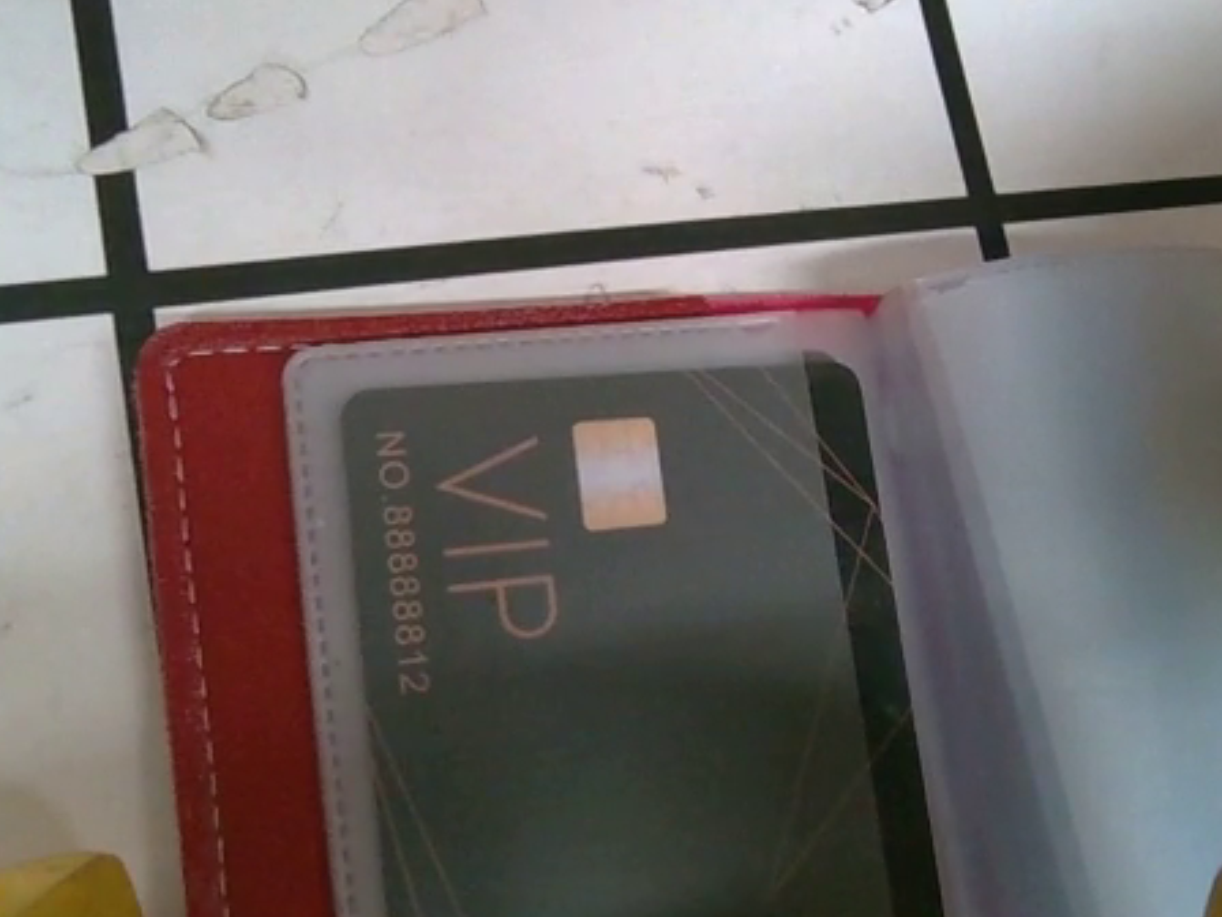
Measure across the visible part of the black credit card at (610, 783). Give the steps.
Physical span: about 5.4 cm
Endpoints: (378, 807), (915, 752)
Span in pixels = sqrt((915 - 378)^2 + (807 - 752)^2) = 540 px
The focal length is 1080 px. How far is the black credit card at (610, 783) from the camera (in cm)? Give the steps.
Depth = focal length * physical span / span in pixels = 1080 * 5.4 / 540 = 10.8 cm
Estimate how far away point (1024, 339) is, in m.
0.114
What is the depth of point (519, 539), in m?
0.105
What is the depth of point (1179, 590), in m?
0.111
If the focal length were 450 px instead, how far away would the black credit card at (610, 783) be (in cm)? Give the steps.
Depth = focal length * physical span / span in pixels = 450 * 5.4 / 540 = 4.5 cm
